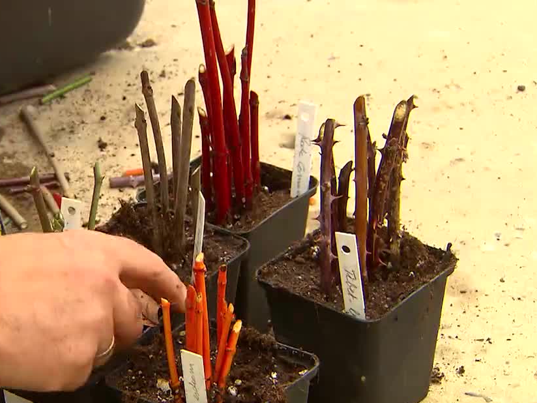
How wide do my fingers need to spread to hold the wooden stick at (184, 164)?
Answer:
Approx. 7 mm
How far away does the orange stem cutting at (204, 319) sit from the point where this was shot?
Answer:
Approx. 757 mm
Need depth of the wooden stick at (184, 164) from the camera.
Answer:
Approx. 844 mm
